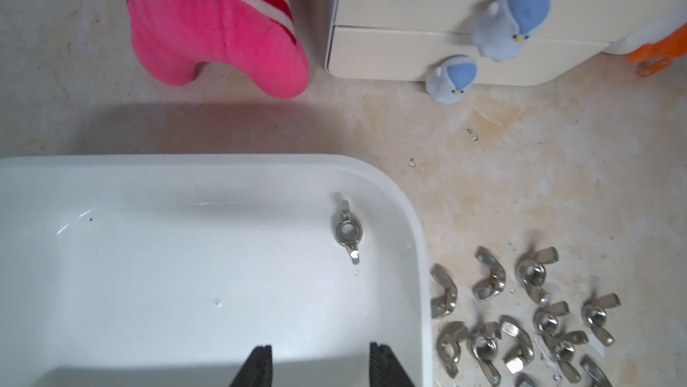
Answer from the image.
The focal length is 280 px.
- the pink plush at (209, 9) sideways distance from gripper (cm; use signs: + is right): -5.6
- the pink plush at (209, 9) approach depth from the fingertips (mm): 95
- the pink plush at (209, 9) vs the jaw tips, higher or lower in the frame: higher
